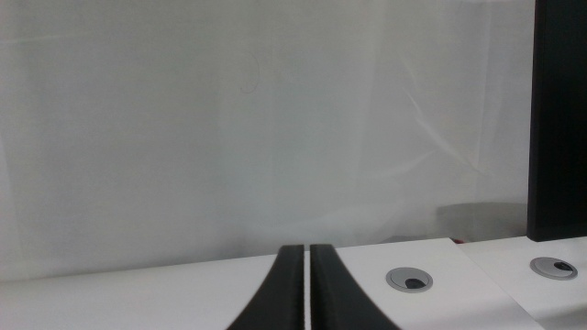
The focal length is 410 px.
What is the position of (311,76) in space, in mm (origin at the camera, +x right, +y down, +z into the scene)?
(24, -121, 574)

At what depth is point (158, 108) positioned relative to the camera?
1.750 ft

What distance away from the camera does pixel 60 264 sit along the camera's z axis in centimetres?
55.5

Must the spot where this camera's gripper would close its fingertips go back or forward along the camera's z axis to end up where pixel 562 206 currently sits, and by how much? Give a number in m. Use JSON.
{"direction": "forward", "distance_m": 0.308}

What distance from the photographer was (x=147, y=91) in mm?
525

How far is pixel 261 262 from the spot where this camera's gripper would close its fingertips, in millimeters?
476

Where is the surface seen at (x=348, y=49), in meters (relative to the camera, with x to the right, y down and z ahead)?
(0.077, -0.159, 0.578)

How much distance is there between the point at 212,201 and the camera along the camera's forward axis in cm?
58.5

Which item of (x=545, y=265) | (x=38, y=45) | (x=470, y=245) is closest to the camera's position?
(x=38, y=45)

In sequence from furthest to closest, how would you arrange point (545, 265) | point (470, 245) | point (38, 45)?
point (470, 245) → point (545, 265) → point (38, 45)

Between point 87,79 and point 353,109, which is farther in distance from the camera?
point 353,109

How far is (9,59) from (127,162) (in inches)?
6.91

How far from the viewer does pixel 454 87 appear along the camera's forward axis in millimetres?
639

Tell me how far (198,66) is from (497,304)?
0.463 metres

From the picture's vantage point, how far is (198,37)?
0.523 metres

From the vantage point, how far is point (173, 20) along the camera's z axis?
1.677 feet

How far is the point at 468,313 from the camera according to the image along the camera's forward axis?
46.7cm

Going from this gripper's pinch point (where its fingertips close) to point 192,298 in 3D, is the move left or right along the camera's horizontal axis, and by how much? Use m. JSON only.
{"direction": "left", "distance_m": 0.127}

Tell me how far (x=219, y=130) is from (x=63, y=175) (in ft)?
0.663

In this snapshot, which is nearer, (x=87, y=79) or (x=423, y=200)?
(x=87, y=79)

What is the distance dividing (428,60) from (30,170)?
557 millimetres

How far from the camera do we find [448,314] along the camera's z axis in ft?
1.519

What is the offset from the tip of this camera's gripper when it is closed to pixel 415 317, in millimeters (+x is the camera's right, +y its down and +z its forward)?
(126, 136, 338)

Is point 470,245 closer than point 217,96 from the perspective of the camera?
No

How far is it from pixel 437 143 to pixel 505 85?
142 millimetres

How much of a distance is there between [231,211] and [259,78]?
19.2 centimetres

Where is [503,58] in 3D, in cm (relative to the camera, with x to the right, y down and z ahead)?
(32.4, -16.4, 64.7)
